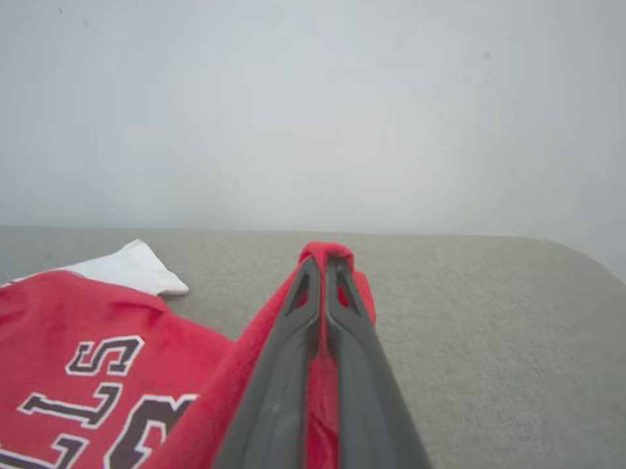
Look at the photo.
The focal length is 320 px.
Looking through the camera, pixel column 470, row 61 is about 0.447 metres away.
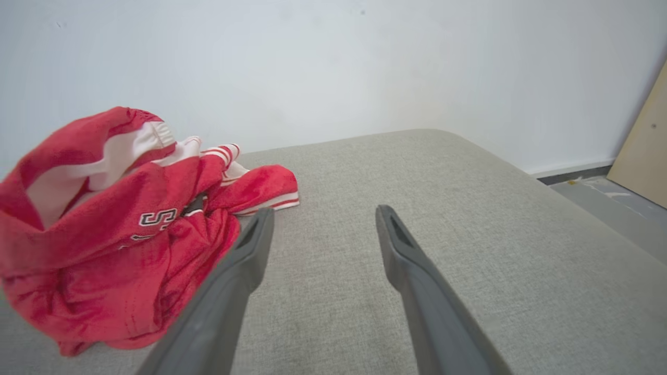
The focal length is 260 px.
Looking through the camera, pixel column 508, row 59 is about 0.601 metres away.
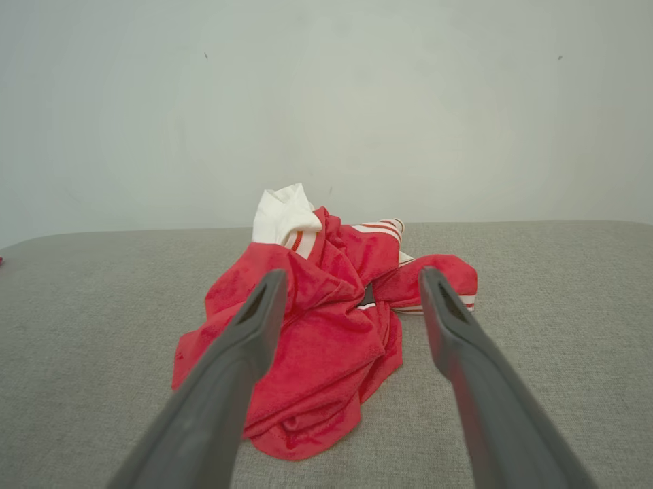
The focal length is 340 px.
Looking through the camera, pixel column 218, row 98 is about 0.637 metres away.
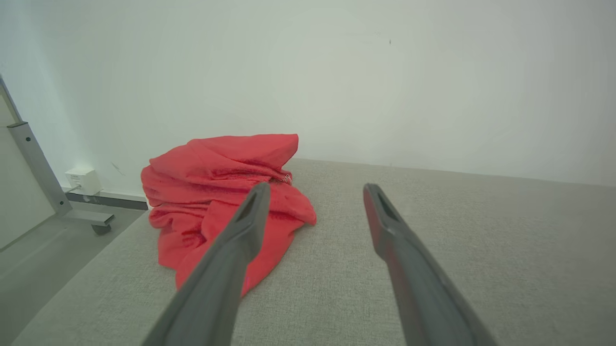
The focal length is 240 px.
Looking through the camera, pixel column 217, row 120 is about 0.686 metres away.
